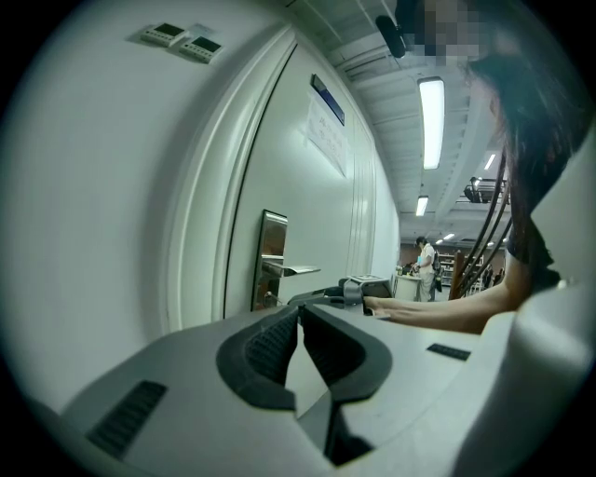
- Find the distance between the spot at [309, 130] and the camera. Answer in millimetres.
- 406 mm
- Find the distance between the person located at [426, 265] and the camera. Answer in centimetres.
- 207 cm
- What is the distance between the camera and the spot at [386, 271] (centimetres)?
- 183 cm
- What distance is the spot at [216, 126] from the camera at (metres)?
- 0.19 m
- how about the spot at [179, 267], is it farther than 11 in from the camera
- No
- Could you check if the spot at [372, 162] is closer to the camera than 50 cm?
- No
